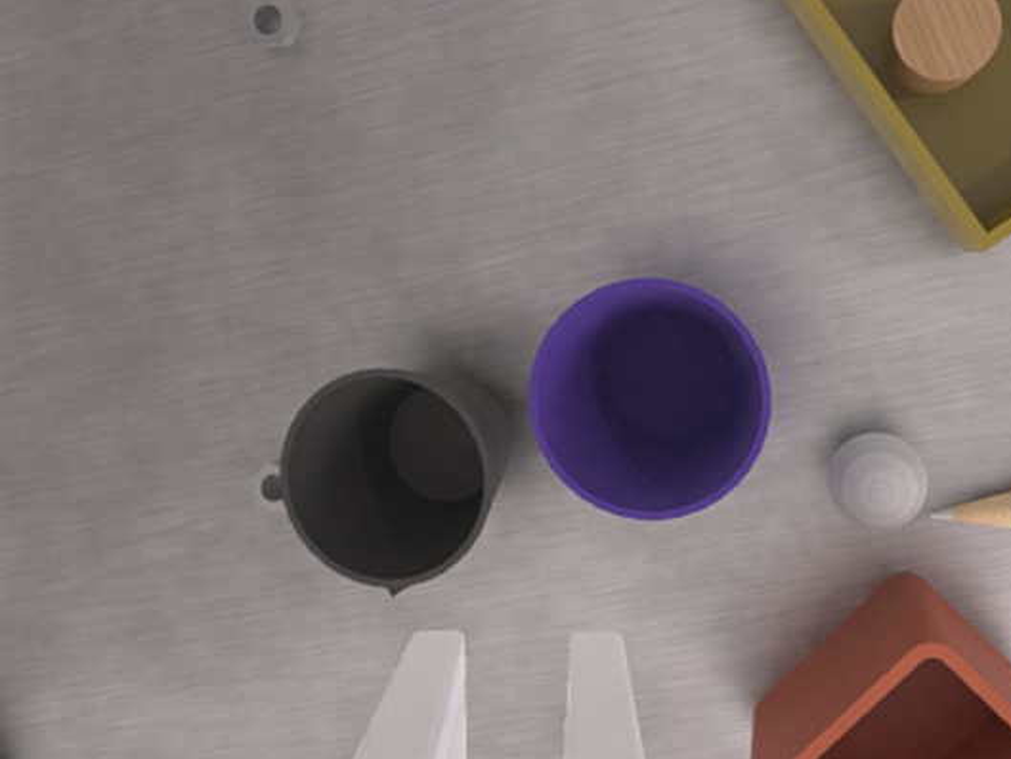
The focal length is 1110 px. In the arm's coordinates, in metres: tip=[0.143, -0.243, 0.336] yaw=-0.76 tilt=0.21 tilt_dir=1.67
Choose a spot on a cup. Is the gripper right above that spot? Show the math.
Cup: pixel (650, 398)
Going straight down, the gripper lands at: (697, 394)
Gap right in the image ~ -0.018 m
Gap up in the image ~ -0.002 m
Image right, in the arm's axes = (cos(yaw), sin(yaw)) = (cos(-0.76), sin(-0.76)) = (0.725, -0.689)
Image up, in the arm's axes = (-sin(yaw), cos(yaw)) = (0.689, 0.725)
Move = gap right * image right + gap up * image up = -0.018 * (0.725, -0.689) + (-0.002) * (0.689, 0.725) = (-0.014, 0.011) m
New position = tip + move = (0.143, -0.243) + (-0.014, 0.011) = (0.129, -0.232) m
Distance to move = sqrt((-0.014)**2 + 0.011**2) = 0.018 m
Lined up (within 0.02 m)? 0.018 < 0.02, so yes
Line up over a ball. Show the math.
Ball: pixel (876, 482)
Going straight down, the gripper lands at: (697, 394)
Gap right in the image ~ 0.070 m
Gap up in the image ~ -0.026 m
Image right, in the arm's axes = (cos(yaw), sin(yaw)) = (cos(-0.76), sin(-0.76)) = (0.725, -0.689)
Image up, in the arm's axes = (-sin(yaw), cos(yaw)) = (0.689, 0.725)
Move = gap right * image right + gap up * image up = 0.070 * (0.725, -0.689) + (-0.026) * (0.689, 0.725) = (0.033, -0.067) m
New position = tip + move = (0.143, -0.243) + (0.033, -0.067) = (0.176, -0.310) m
Distance to move = sqrt(0.033**2 + (-0.067)**2) = 0.075 m
Lined up before moving (within 0.02 m)? 0.075 >= 0.02, so no
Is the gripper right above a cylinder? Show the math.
Cylinder: pixel (943, 33)
Going straight down, the gripper lands at: (697, 394)
Gap right in the image ~ 0.088 m
Gap up in the image ~ 0.138 m
Image right, in the arm's axes = (cos(yaw), sin(yaw)) = (cos(-0.76), sin(-0.76)) = (0.725, -0.689)
Image up, in the arm's axes = (-sin(yaw), cos(yaw)) = (0.689, 0.725)
Move = gap right * image right + gap up * image up = 0.088 * (0.725, -0.689) + 0.138 * (0.689, 0.725) = (0.159, 0.039) m
New position = tip + move = (0.143, -0.243) + (0.159, 0.039) = (0.302, -0.204) m
Distance to move = sqrt(0.159**2 + 0.039**2) = 0.164 m
Lined up (within 0.02 m)? 0.164 >= 0.02, so no
